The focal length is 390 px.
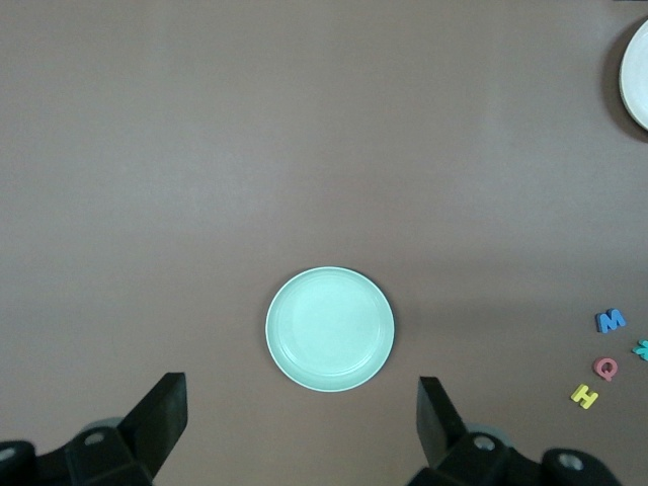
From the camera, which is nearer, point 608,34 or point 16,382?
point 608,34

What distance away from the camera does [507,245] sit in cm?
62.2

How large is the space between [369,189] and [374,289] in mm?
155

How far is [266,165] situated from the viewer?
0.615 meters

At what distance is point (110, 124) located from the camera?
2.005 ft

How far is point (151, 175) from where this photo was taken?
0.617m

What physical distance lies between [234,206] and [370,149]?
0.231 m

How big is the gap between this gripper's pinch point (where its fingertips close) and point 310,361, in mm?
486

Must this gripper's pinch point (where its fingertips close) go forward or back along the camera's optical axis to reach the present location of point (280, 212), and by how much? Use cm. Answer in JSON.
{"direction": "forward", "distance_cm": 45.6}

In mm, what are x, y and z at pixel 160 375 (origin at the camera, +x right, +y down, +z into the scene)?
(-274, 210, 641)

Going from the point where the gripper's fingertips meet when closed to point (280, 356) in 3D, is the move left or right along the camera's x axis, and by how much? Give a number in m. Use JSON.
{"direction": "left", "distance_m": 0.063}

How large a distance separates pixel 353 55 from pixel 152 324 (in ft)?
1.750

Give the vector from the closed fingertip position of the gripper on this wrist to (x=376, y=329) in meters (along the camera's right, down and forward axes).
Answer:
(0.088, 0.069, 0.463)

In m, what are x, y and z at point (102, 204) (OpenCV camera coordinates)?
(-0.357, -0.069, 0.621)

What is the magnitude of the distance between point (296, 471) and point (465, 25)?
0.764 m

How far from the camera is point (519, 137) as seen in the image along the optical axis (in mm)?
610

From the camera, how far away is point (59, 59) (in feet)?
1.982

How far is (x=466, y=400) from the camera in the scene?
0.641m

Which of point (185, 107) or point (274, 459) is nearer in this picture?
point (185, 107)

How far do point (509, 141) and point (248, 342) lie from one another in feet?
1.718

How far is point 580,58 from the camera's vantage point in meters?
0.600

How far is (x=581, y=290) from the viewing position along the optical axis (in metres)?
0.627

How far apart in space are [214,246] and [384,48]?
16.02 inches

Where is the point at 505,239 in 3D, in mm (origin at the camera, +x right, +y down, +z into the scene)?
(284, -12, 622)

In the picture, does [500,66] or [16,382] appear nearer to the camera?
[500,66]
